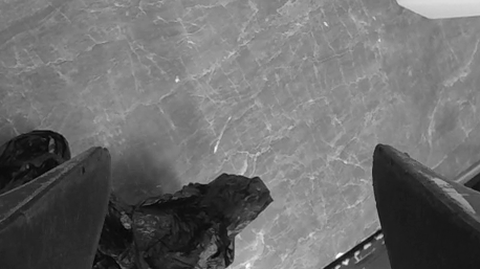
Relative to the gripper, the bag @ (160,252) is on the left.
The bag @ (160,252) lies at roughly 22.8 cm from the camera.
